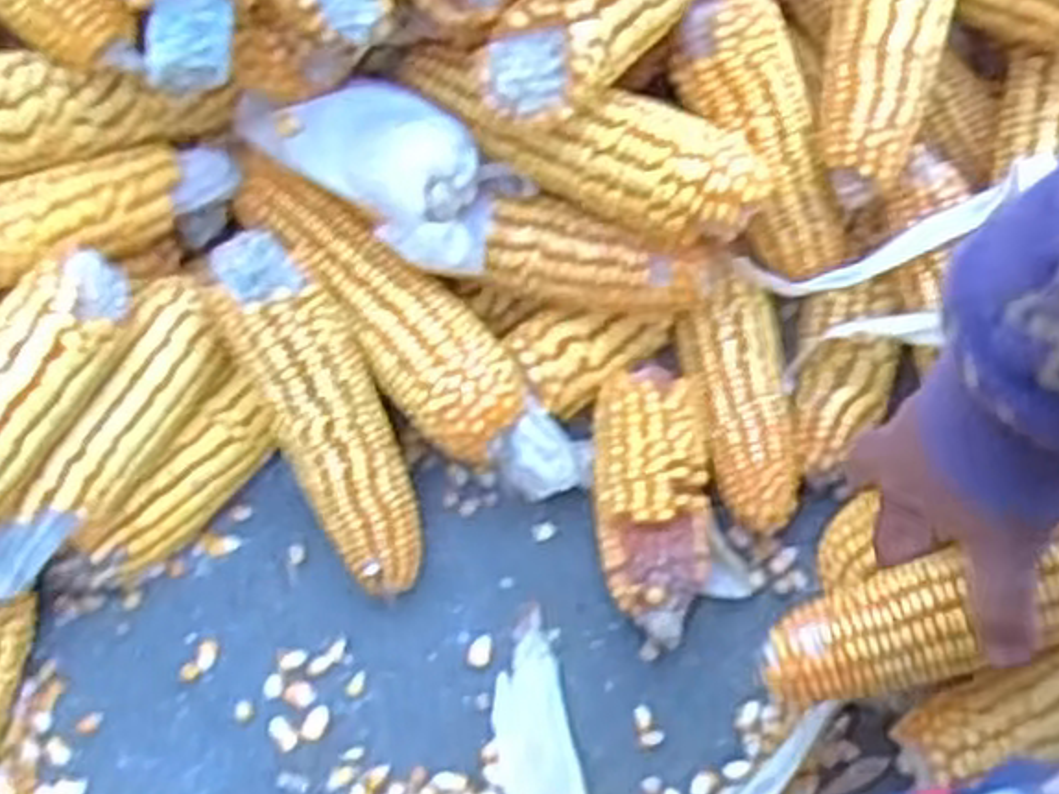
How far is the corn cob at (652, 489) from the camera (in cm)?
60.3
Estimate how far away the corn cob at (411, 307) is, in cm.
60.3
